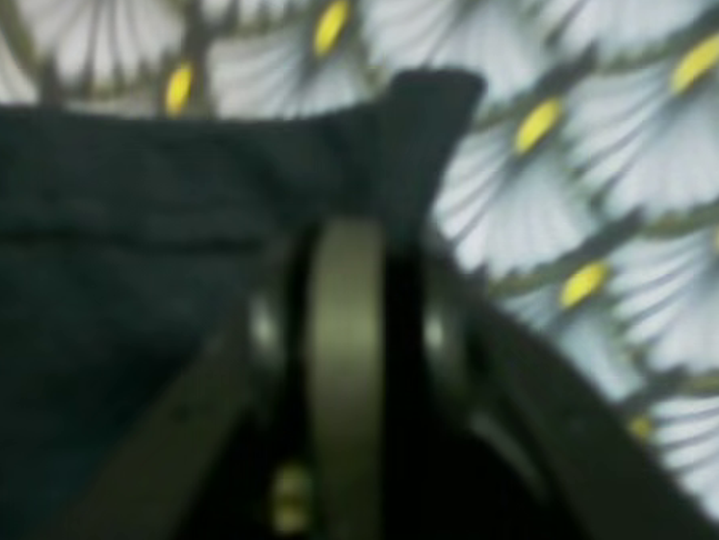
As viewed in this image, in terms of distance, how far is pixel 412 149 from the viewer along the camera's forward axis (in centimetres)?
14.4

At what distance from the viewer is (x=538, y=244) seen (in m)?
0.143

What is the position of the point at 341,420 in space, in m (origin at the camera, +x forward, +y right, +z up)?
(0.097, -0.002, -0.017)

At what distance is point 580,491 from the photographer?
71 millimetres

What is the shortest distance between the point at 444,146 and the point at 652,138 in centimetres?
3.3

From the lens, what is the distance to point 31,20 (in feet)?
0.497

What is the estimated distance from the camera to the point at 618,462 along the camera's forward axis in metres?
0.075

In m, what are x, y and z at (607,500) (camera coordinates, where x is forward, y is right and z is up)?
(0.070, 0.020, -0.019)

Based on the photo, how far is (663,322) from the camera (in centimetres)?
14.2

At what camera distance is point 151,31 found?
0.489ft

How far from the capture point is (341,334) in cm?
9.7

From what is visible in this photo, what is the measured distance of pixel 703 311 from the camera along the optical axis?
14.1 cm

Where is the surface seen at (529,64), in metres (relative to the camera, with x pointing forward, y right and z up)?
(0.142, 0.027, 0.032)

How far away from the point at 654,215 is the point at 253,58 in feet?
0.228
